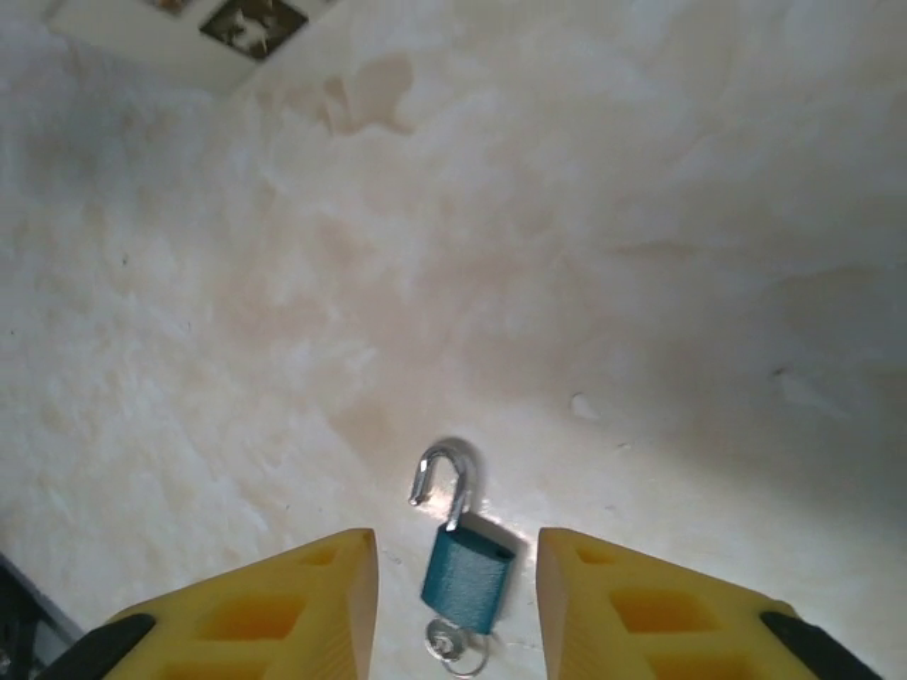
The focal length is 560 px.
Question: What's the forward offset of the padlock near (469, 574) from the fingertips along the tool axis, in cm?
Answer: About 5.0 cm along the axis.

